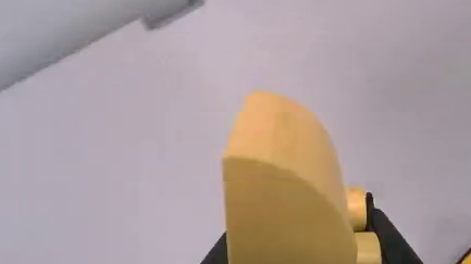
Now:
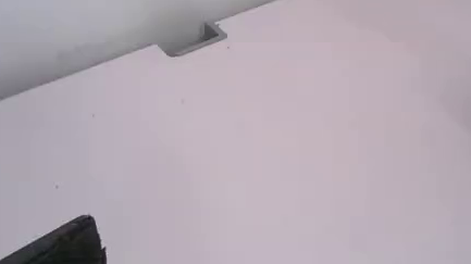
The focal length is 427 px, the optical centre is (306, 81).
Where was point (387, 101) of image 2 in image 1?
[357, 55]
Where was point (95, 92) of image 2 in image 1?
[81, 73]
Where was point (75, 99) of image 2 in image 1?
[65, 81]
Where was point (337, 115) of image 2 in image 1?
[303, 75]
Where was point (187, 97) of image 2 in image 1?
[162, 69]
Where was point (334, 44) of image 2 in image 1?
out of view
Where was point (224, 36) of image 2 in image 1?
[202, 2]
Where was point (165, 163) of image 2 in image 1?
[137, 136]
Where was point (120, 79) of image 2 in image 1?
[104, 58]
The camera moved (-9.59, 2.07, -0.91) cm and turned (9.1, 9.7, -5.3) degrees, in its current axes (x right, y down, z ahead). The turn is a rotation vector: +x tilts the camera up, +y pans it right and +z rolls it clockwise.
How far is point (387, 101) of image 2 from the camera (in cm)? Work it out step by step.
Same point in image 1: (357, 55)
Lens distortion: small
With the camera's turn undone = (357, 55) rotated by (-9.1, -9.7, 5.3) degrees = (283, 124)
Parallax in x = 283 - 387 = -104 px
Pixels from centre = 283 - 306 = -23 px
Depth = (focal length × move right - pixels from centre × move ahead) / parallax = (427 × (-9.59) - (-23) × (-0.91)) / (-104) = (-4094.93 - 20.93) / (-104) = -4115.86 / (-104) = 39.6 cm
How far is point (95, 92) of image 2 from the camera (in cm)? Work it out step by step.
Same point in image 1: (81, 73)
Lens distortion: small
With the camera's turn undone = (81, 73) rotated by (-9.1, -9.7, 5.3) degrees = (-25, 117)
Parallax in x = -25 - 95 = -120 px
Pixels from centre = -25 - 306 = -331 px
Depth = (focal length × move right - pixels from centre × move ahead) / parallax = (427 × (-9.59) - (-331) × (-0.91)) / (-120) = (-4094.93 - 301.21) / (-120) = -4396.14 / (-120) = 36.6 cm
